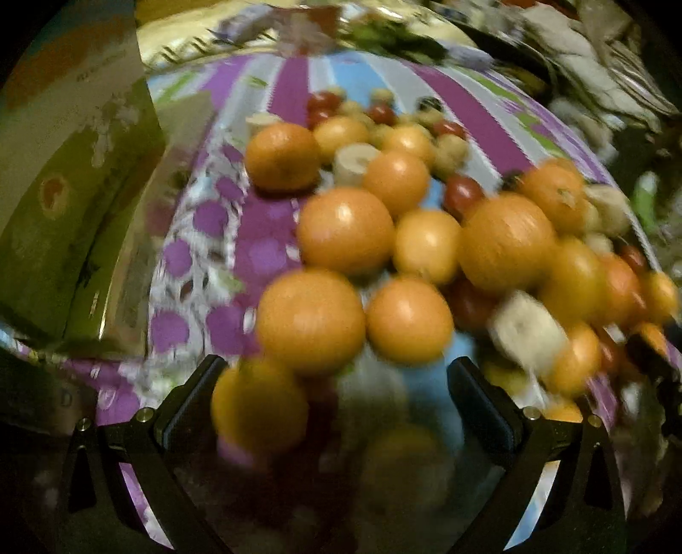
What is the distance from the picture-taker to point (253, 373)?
7.7 cm

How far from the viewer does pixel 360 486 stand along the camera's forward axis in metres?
0.081

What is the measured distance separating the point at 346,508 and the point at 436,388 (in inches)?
2.55

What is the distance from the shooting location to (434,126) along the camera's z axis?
0.180 metres

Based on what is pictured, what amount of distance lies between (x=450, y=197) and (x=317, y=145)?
0.081 meters

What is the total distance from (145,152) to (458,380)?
22.4cm

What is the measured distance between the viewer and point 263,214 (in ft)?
0.456

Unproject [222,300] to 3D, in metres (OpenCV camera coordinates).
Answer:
(-0.052, 0.007, 0.108)

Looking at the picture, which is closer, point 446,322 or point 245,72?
point 446,322

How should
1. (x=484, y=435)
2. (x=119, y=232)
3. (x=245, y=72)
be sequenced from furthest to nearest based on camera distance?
(x=245, y=72) > (x=119, y=232) > (x=484, y=435)

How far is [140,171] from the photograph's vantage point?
0.115 metres

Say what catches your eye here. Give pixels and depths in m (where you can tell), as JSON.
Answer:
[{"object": "orange", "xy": [258, 405], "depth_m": 0.072}, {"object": "green cardboard box", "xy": [64, 205]}]

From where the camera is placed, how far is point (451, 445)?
0.292ft

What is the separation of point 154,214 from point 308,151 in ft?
0.299

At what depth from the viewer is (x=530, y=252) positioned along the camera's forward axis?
0.073 meters

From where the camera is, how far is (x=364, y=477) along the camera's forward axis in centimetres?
8.3

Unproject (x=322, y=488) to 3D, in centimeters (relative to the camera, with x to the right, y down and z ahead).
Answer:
(-0.7, 8.1, 8.0)

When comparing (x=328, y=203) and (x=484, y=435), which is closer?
(x=484, y=435)
